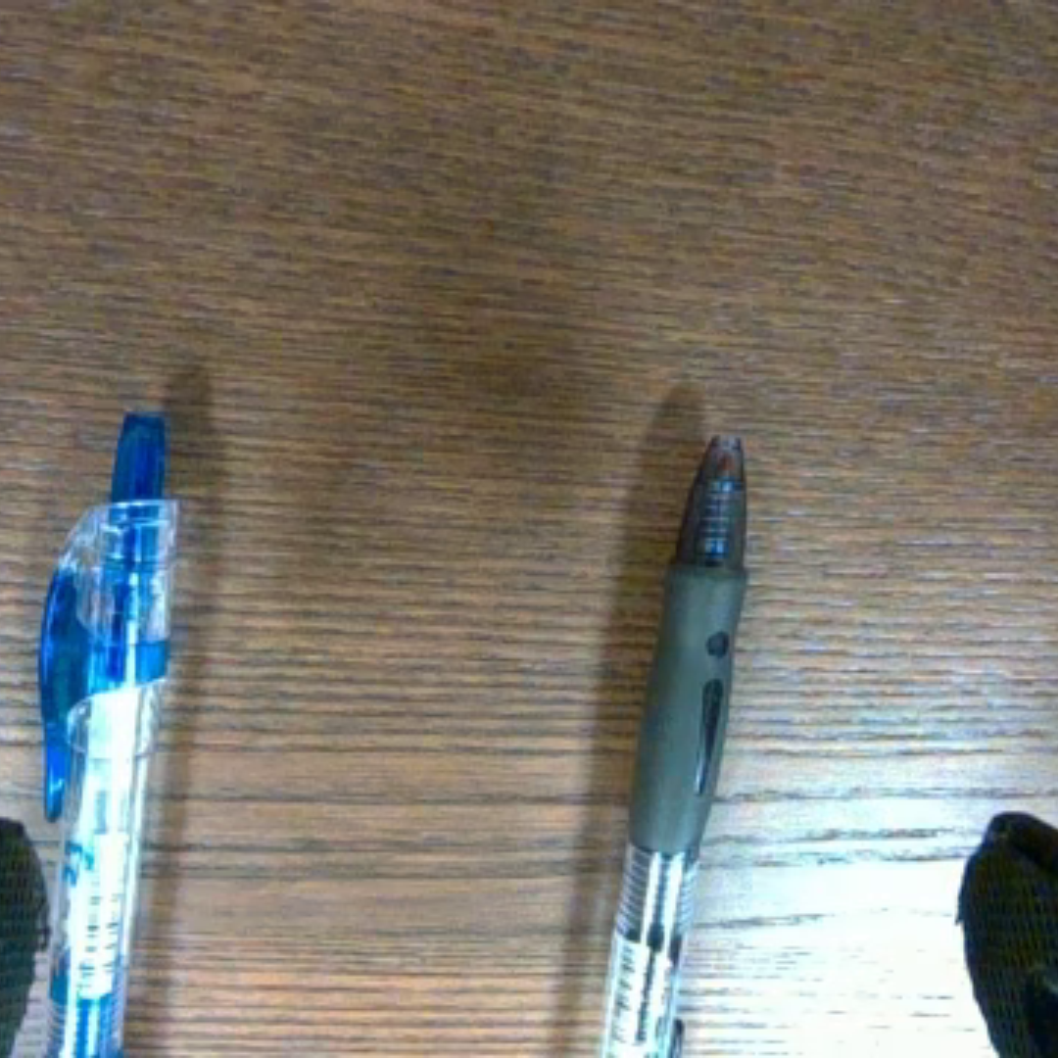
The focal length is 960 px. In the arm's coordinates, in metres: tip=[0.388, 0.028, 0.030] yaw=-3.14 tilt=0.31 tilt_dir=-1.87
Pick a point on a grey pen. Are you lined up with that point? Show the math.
Grey pen: at (689, 680)
Where the gripper would land: (486, 725)
Error right in the image ≈ 0.026 m
Error up in the image ≈ 0.009 m
Image right, in the arm's axes = (cos(yaw), sin(yaw)) = (cos(-3.14), sin(-3.14)) = (-1.000, -0.002)
Image up, in the arm's axes = (-sin(yaw), cos(yaw)) = (0.002, -1.000)
Move = error right · image right + error up · image up = 0.026 · (-1.000, -0.002) + 0.009 · (0.002, -1.000) = (-0.026, -0.009) m
New position = tip + move = (0.388, 0.028) + (-0.026, -0.009) = (0.362, 0.019) m
Length of the move = √((-0.026)² + (-0.009)²) = 0.028 m
Lined up (within 0.02 m)? 0.028 ≥ 0.02, so no
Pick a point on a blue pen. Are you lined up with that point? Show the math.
Blue pen: at (110, 598)
Where the gripper would land: (486, 725)
Error right in the image ≈ -0.047 m
Error up in the image ≈ 0.021 m
Image right, in the arm's axes = (cos(yaw), sin(yaw)) = (cos(-3.14), sin(-3.14)) = (-1.000, -0.002)
Image up, in the arm's axes = (-sin(yaw), cos(yaw)) = (0.002, -1.000)
Move = error right · image right + error up · image up = -0.047 · (-1.000, -0.002) + 0.021 · (0.002, -1.000) = (0.047, -0.021) m
New position = tip + move = (0.388, 0.028) + (0.047, -0.021) = (0.435, 0.007) m
Length of the move = √(0.047² + (-0.021)²) = 0.051 m
Lined up (within 0.02 m)? 0.051 ≥ 0.02, so no
